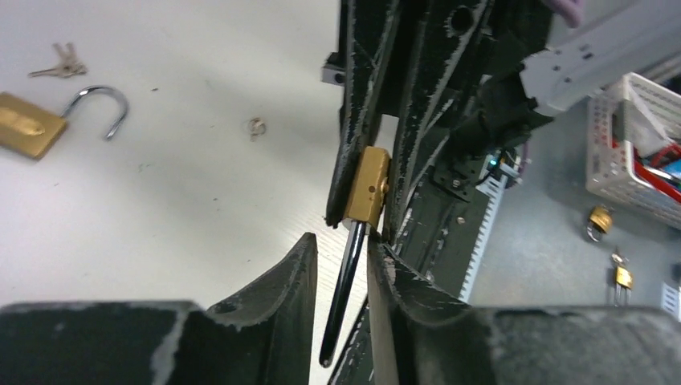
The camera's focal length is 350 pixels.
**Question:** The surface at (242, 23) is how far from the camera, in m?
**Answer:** 0.488

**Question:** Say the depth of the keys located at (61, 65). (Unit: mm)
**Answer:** 401

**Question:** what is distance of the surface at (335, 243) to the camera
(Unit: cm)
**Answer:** 43.9

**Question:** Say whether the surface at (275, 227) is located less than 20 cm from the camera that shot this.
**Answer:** No.

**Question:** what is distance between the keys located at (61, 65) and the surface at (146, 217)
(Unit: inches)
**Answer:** 8.2

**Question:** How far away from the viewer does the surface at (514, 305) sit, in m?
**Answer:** 0.487

